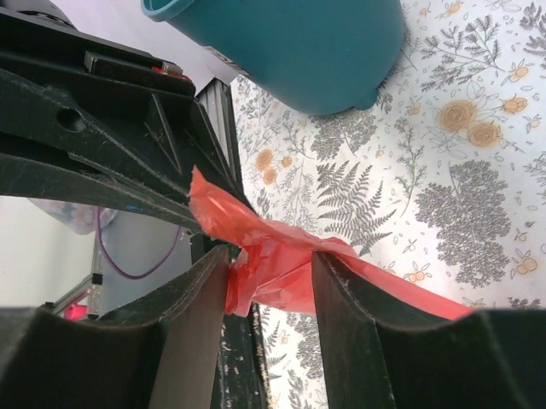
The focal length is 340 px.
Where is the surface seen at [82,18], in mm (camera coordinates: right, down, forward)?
(-355, -354, 616)

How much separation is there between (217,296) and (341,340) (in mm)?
51

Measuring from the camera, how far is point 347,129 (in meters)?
0.479

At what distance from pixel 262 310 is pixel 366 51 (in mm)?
367

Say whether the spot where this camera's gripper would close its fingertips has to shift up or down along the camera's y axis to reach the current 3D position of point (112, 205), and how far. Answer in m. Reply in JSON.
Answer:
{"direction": "up", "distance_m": 0.020}

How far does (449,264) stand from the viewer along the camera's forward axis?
33.8 centimetres

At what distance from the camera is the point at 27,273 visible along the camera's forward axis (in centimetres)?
132.6

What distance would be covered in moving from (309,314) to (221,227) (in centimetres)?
6.4

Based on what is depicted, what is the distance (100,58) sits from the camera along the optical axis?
0.471 feet

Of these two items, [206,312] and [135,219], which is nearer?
[206,312]

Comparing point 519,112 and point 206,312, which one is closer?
point 206,312

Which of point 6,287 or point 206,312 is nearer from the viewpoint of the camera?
point 206,312

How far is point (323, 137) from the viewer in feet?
1.656

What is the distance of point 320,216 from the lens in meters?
0.465

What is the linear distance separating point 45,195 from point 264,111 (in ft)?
1.721

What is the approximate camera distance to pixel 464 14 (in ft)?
1.349

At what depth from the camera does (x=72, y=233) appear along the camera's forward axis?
3.755ft

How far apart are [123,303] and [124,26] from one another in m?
0.587

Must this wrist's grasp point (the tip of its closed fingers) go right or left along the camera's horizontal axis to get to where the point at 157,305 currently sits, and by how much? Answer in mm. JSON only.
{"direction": "left", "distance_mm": 25}

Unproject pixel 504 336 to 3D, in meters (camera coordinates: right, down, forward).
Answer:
(0.023, 0.013, 0.033)

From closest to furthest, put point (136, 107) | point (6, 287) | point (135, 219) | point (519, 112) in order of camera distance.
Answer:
point (136, 107), point (519, 112), point (135, 219), point (6, 287)

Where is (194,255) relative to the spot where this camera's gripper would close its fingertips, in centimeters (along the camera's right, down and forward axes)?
(-14.9, 7.0, 48.7)

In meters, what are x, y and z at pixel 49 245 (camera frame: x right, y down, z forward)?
(-0.852, 0.143, 1.265)

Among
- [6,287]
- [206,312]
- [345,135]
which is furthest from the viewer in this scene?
[6,287]

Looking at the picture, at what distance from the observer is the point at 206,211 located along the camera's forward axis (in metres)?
0.128

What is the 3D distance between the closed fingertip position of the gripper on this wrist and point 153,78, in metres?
0.099

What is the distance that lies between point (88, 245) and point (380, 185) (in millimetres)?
927
